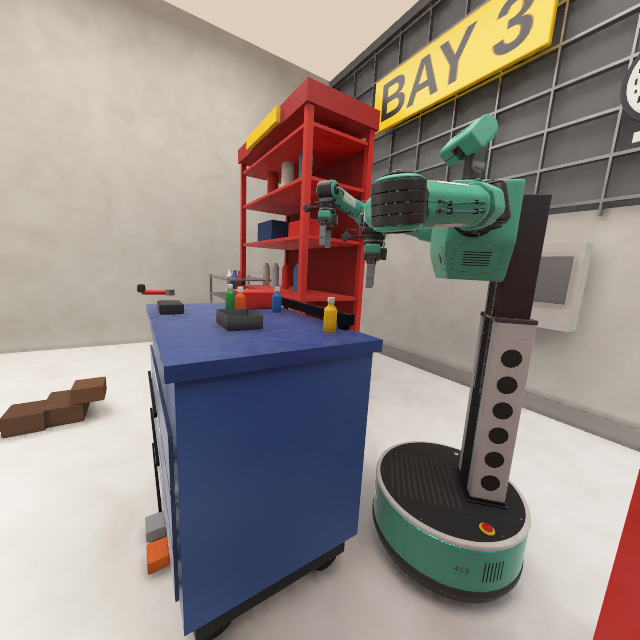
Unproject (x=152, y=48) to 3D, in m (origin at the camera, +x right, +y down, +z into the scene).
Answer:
(-2.026, -3.283, 3.441)

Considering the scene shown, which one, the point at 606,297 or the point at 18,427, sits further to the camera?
the point at 606,297

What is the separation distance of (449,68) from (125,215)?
395.3 centimetres

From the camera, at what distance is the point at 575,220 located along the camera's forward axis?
2.195 m

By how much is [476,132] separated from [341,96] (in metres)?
1.197

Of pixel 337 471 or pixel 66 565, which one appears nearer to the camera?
pixel 337 471

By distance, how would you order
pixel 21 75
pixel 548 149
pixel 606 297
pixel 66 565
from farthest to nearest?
1. pixel 21 75
2. pixel 548 149
3. pixel 606 297
4. pixel 66 565

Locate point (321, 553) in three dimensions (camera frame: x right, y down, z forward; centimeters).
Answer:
(0.5, 78.7, 95.9)

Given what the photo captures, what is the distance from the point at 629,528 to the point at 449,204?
52.2 centimetres

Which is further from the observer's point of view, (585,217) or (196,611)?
(585,217)

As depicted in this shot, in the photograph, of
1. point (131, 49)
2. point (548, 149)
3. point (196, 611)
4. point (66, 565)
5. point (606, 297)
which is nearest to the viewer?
point (196, 611)

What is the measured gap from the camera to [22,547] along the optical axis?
3.591 feet

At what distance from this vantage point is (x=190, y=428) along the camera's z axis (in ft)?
2.130

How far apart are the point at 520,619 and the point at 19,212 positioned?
4.960 metres

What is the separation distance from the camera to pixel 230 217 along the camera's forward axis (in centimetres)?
425.8

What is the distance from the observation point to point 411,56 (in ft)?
10.834

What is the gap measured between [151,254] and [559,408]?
15.491 feet

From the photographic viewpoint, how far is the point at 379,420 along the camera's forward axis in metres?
2.176

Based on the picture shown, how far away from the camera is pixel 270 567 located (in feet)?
2.785

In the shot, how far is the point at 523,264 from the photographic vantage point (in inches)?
36.96

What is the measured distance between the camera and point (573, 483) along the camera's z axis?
160.2cm

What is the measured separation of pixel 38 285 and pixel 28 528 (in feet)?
10.397

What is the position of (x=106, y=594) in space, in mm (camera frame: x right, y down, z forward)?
(-717, 922, 956)
